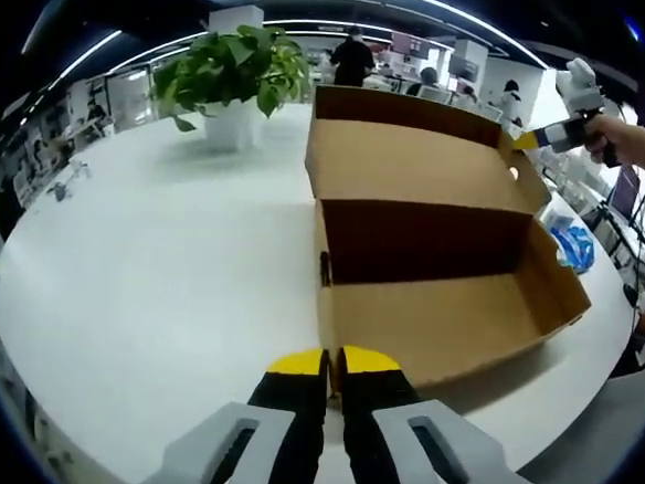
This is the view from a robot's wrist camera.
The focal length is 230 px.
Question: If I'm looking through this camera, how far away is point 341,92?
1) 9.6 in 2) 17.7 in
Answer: 1)

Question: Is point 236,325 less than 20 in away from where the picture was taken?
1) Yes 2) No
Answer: 1)

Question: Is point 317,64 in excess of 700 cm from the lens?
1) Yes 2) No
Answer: 2)

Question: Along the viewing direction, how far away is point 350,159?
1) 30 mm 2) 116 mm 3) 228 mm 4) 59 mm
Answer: 3)

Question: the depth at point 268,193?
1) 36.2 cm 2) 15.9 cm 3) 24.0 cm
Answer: 1)

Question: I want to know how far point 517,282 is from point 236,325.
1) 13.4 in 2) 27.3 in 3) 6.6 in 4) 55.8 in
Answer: 1)

